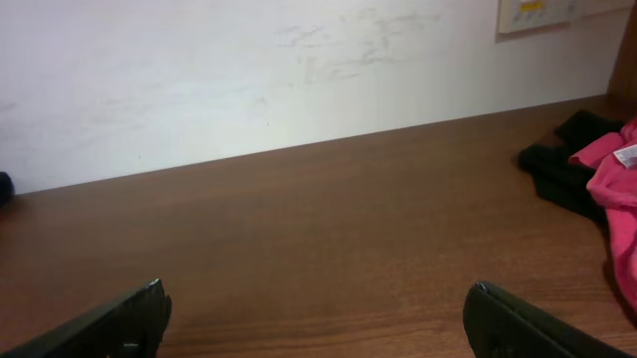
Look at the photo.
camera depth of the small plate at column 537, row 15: 51.5 centimetres.
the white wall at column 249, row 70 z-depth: 55.8 centimetres.
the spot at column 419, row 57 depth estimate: 55.4 centimetres.
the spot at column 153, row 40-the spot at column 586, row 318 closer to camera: The spot at column 586, row 318.
